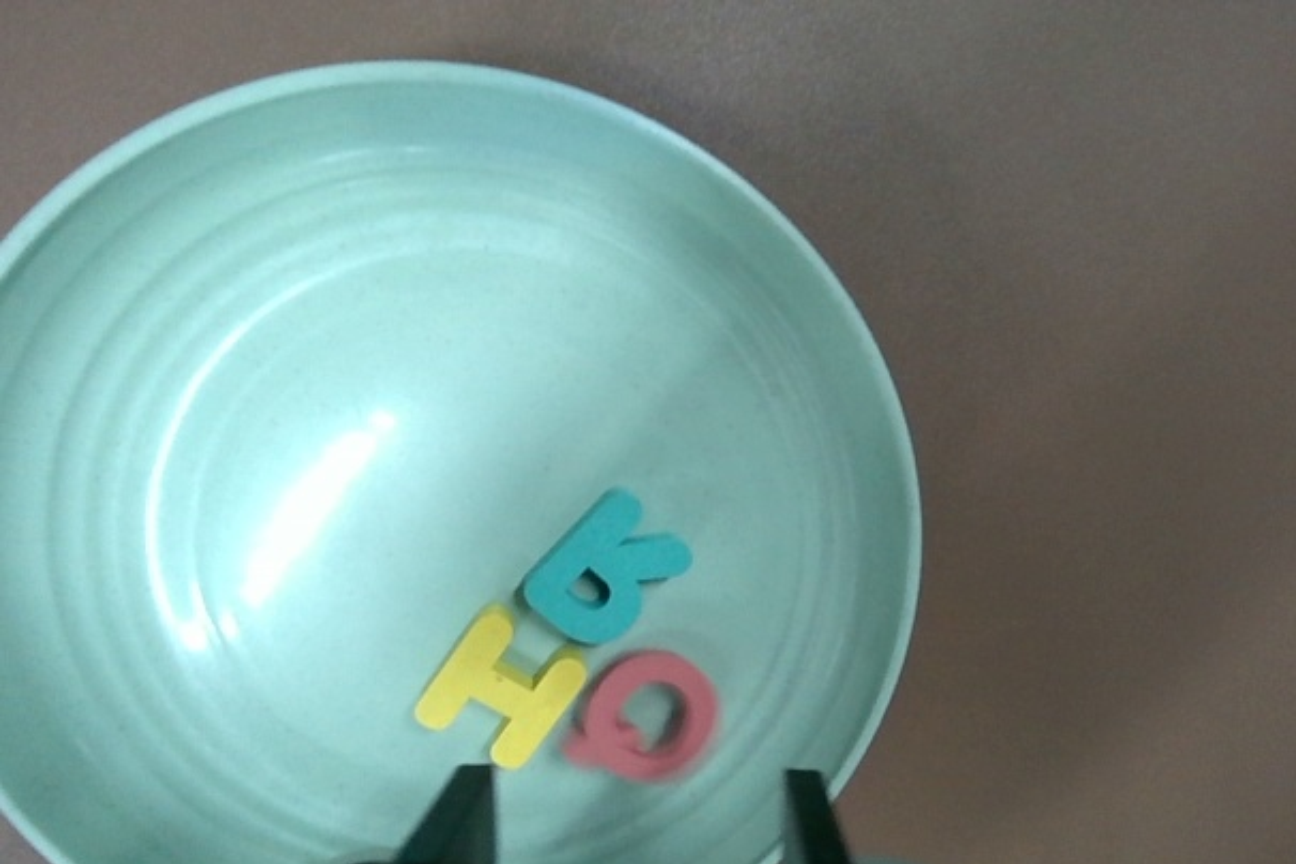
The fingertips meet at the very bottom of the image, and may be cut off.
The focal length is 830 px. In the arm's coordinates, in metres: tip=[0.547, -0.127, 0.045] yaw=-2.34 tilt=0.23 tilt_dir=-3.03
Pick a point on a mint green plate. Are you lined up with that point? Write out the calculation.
Mint green plate: at (345, 332)
Spot straight below the gripper: (620, 743)
Offset right in the picture ≈ -0.054 m
Offset up in the picture ≈ 0.098 m
Picture right, in the arm's axes = (cos(yaw), sin(yaw)) = (cos(-2.34), sin(-2.34)) = (-0.696, -0.718)
Picture up, in the arm's axes = (-sin(yaw), cos(yaw)) = (0.718, -0.696)
Move = offset right · picture right + offset up · picture up = -0.054 · (-0.696, -0.718) + 0.098 · (0.718, -0.696) = (0.108, -0.029) m
New position = tip + move = (0.547, -0.127) + (0.108, -0.029) = (0.655, -0.156) m
Distance to move = √(0.108² + (-0.029)²) = 0.112 m
Lined up (within 0.02 m)? 0.112 ≥ 0.02, so no
